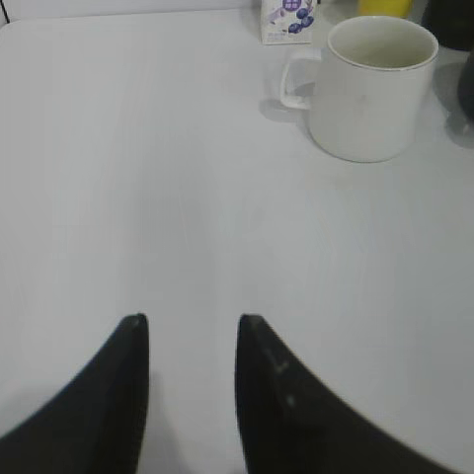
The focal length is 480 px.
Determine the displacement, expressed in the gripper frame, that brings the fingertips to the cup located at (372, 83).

Right by 13.8 centimeters, up by 3.8 centimeters, forward by 27.1 centimeters.

